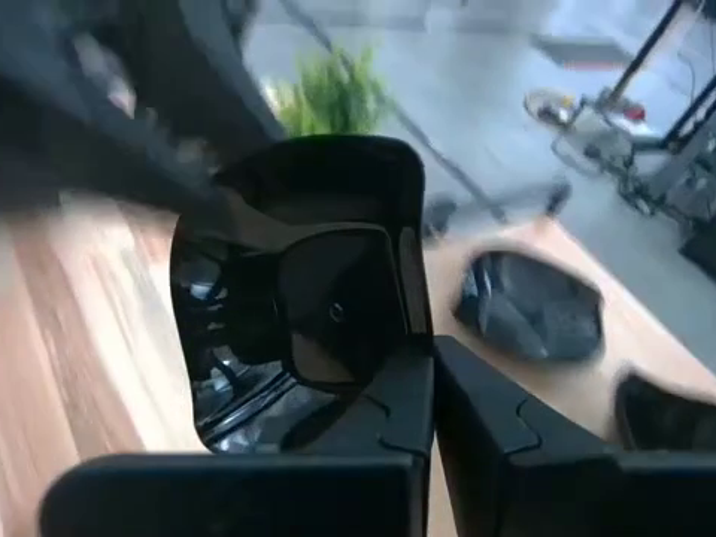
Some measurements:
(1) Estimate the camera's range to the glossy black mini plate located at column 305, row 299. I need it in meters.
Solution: I'd estimate 0.14 metres.
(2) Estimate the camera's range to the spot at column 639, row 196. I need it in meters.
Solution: I'd estimate 2.61 metres.
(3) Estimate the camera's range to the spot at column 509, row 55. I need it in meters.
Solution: I'd estimate 3.62 metres.
